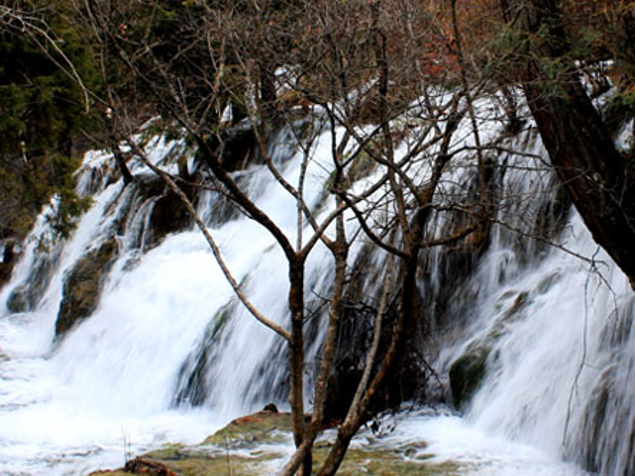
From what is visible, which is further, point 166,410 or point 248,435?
point 166,410

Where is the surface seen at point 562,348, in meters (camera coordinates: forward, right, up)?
(9.14, 2.27, -1.02)

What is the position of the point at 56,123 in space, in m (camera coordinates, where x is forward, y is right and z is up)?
(9.32, -2.36, 1.06)

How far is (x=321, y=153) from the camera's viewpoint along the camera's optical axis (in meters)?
15.9

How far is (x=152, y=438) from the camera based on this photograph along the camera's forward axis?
35.7ft

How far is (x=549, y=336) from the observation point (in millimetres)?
9405

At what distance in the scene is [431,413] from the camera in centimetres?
1007

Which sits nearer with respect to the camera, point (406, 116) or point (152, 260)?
point (406, 116)

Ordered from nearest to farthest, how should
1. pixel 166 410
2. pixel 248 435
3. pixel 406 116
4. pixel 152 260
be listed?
pixel 406 116
pixel 248 435
pixel 166 410
pixel 152 260

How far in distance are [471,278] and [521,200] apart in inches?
42.2

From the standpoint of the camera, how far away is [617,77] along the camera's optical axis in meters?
8.96

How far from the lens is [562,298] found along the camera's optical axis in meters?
9.67

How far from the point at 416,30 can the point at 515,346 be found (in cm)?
333

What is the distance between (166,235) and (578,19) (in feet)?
31.7

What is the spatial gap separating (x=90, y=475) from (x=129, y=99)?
6112 millimetres

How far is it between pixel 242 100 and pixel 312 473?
3631mm

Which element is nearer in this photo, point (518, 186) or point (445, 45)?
point (445, 45)

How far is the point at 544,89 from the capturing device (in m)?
7.85

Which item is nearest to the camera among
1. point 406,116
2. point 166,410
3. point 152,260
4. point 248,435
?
point 406,116

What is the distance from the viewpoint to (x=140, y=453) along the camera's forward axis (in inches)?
398

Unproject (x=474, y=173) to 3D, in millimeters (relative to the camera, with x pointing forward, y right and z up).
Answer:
(10919, 1738, 712)

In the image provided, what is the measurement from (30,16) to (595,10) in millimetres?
4453

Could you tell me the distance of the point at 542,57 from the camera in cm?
740
